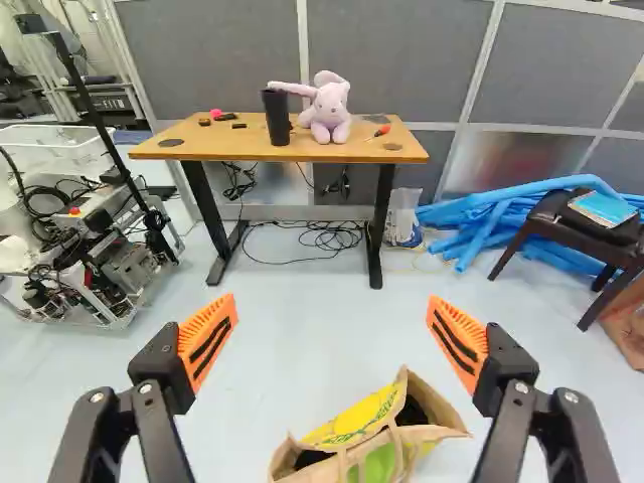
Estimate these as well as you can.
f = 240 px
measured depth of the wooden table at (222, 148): 79.5 cm
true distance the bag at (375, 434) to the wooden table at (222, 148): 94.3 cm
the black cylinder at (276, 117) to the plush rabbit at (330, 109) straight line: 19.4 cm
